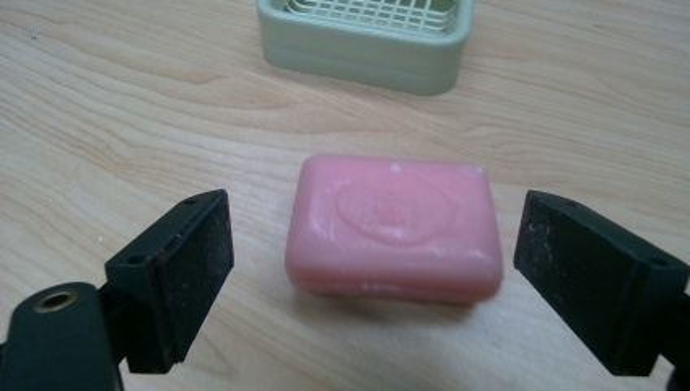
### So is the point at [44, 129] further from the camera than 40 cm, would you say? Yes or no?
no

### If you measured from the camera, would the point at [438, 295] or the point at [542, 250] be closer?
point at [542, 250]

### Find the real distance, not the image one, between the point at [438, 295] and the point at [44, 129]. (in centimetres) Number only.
21.6

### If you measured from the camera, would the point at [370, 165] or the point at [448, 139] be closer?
point at [370, 165]

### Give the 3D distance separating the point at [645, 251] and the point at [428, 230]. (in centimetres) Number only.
6.6

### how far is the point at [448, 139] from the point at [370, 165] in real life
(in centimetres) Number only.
6.8

